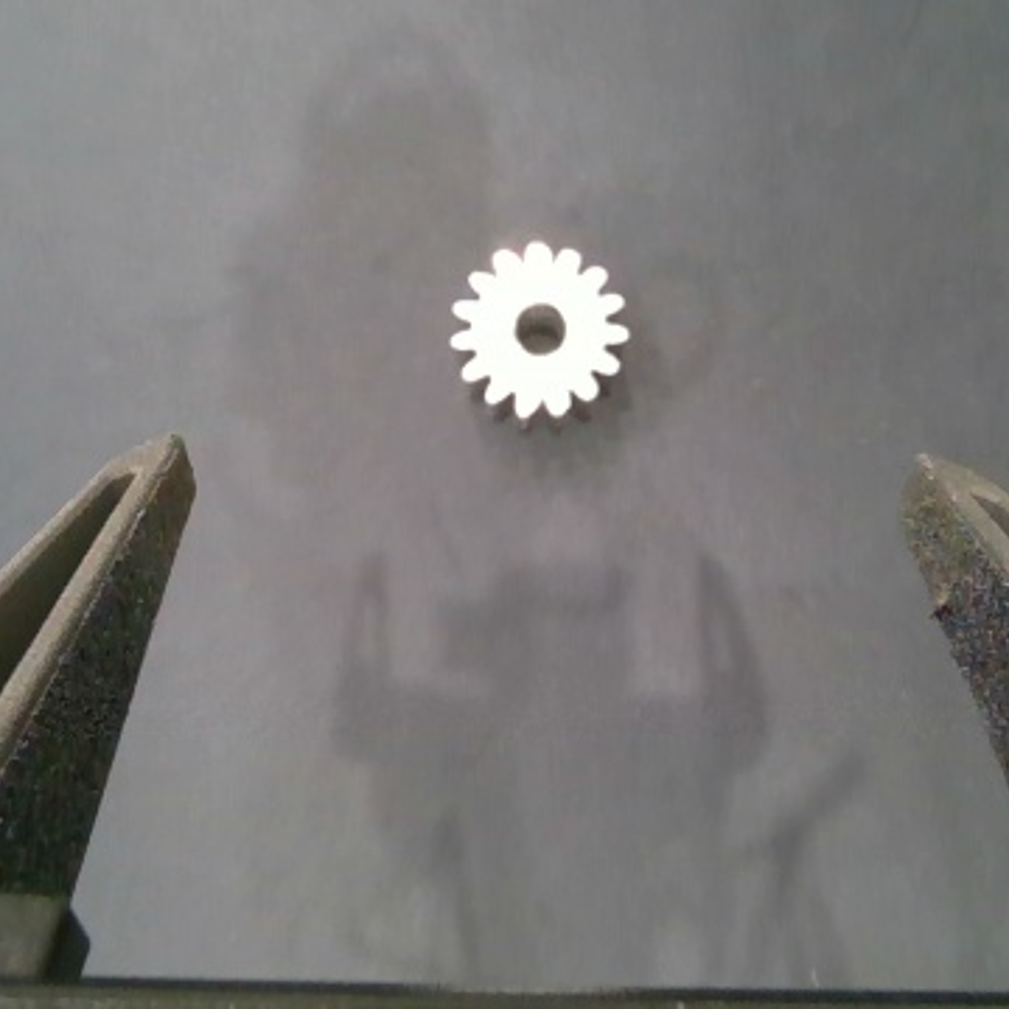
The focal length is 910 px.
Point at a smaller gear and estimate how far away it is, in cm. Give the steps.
Location: (536, 337)
Edge pixels: (488, 272), (596, 394)
Apparent size = √((596 - 488)² + (394 - 272)²) = 163 px
Actual size ≈ 4.7 cm
Depth = focal length · actual size / apparent size = 910 · 4.7 / 163 = 26.2 cm
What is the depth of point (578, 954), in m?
0.29
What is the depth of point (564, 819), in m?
0.29
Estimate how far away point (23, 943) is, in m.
0.06
